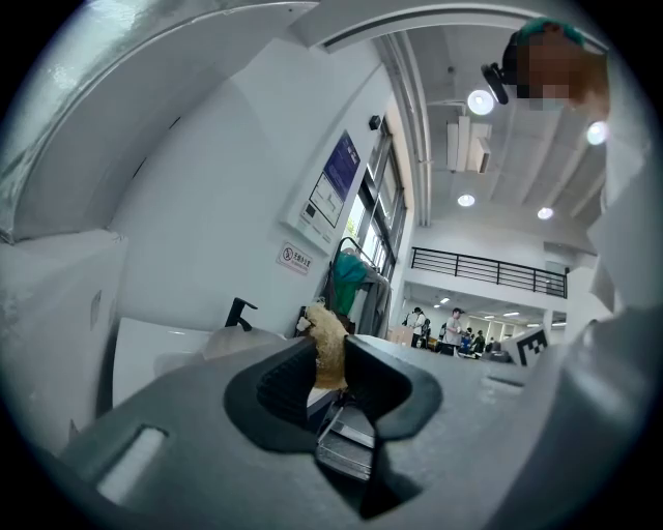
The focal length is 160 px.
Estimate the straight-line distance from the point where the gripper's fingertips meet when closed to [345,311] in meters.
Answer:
1.015

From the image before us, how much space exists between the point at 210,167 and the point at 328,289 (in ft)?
2.913

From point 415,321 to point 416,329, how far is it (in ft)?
0.940

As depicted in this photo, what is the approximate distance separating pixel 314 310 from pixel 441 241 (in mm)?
6334

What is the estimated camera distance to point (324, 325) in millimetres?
108

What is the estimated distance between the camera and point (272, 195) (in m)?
0.648

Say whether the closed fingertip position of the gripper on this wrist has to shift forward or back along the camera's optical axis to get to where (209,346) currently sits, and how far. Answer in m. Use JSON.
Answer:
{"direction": "forward", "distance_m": 0.229}

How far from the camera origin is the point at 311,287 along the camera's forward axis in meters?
0.990

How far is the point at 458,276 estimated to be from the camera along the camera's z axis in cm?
438.5

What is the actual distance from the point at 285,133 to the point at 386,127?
332.7 centimetres

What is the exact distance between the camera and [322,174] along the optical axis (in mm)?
835

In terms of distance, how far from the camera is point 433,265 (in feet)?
16.070

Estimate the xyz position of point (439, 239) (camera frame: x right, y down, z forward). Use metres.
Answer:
(3.925, -0.781, 5.038)

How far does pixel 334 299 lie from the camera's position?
986mm

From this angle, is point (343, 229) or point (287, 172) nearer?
point (287, 172)

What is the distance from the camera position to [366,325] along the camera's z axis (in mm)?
1017

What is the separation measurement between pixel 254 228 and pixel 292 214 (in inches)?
7.59

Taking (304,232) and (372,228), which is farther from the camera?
(372,228)

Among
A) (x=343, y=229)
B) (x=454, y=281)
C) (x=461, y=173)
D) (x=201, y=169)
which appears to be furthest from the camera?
(x=454, y=281)

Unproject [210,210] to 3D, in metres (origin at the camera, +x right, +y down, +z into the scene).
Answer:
(-0.418, -0.173, 0.445)

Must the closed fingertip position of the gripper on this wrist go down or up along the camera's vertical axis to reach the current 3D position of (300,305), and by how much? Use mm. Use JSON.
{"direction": "down", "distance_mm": 226}

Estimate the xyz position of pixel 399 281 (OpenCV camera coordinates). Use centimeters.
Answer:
(190.9, 57.5, 423.3)

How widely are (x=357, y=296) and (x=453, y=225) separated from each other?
6009 millimetres

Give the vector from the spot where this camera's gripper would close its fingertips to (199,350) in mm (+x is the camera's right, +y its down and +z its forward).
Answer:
(-420, 225, 248)

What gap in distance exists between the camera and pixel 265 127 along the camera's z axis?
20.44 inches

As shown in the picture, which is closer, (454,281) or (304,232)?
(304,232)

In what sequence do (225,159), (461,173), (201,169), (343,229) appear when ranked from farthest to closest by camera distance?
(461,173)
(343,229)
(225,159)
(201,169)
